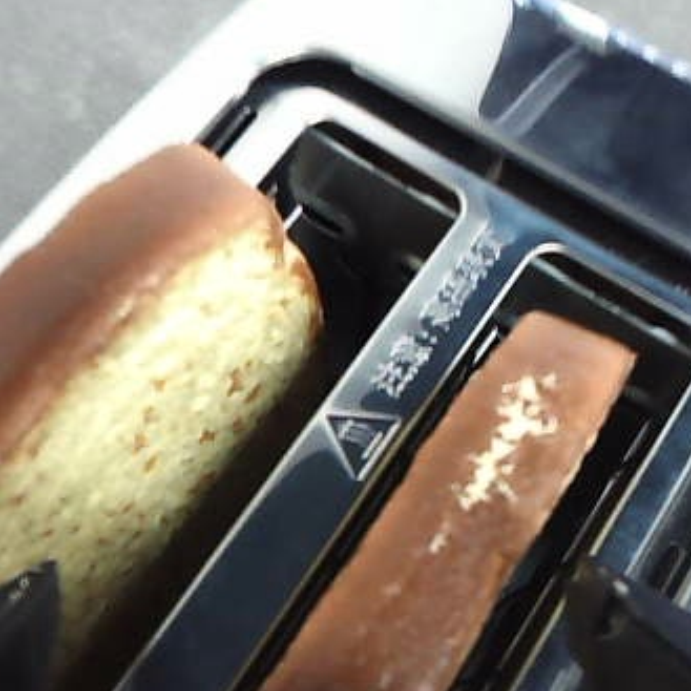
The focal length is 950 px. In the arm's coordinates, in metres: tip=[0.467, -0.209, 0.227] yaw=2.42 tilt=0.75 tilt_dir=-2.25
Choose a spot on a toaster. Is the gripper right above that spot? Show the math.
Toaster: pixel (475, 154)
Spot straight below the gripper: (315, 590)
Gap right in the image ~ 0.032 m
Gap up in the image ~ 0.096 m
Image right, in the arm's axes = (cos(yaw), sin(yaw)) = (cos(2.42), sin(2.42)) = (-0.751, 0.661)
Image up, in the arm's axes = (-sin(yaw), cos(yaw)) = (-0.661, -0.751)
Move = gap right * image right + gap up * image up = 0.032 * (-0.751, 0.661) + 0.096 * (-0.661, -0.751) = (-0.087, -0.051) m
New position = tip + move = (0.467, -0.209) + (-0.087, -0.051) = (0.380, -0.260) m
Length of the move = sqrt((-0.087)**2 + (-0.051)**2) = 0.101 m
Lined up (within 0.02 m)? 0.101 >= 0.02, so no
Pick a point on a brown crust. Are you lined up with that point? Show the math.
Brown crust: pixel (51, 311)
Spot straight below the gripper: (315, 590)
Gap right in the image ~ -0.036 m
Gap up in the image ~ 0.036 m
Image right, in the arm's axes = (cos(yaw), sin(yaw)) = (cos(2.42), sin(2.42)) = (-0.751, 0.661)
Image up, in the arm's axes = (-sin(yaw), cos(yaw)) = (-0.661, -0.751)
Move = gap right * image right + gap up * image up = -0.036 * (-0.751, 0.661) + 0.036 * (-0.661, -0.751) = (0.003, -0.051) m
New position = tip + move = (0.467, -0.209) + (0.003, -0.051) = (0.470, -0.260) m
Length of the move = sqrt(0.003**2 + (-0.051)**2) = 0.051 m
Lined up (within 0.02 m)? 0.051 >= 0.02, so no
